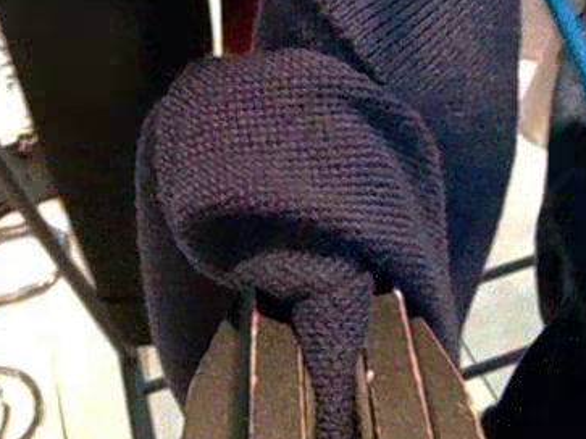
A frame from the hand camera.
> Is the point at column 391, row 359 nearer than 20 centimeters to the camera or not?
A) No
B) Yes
B
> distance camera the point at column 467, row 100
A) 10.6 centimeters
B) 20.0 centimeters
A
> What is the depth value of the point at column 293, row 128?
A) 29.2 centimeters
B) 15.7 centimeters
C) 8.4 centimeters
C
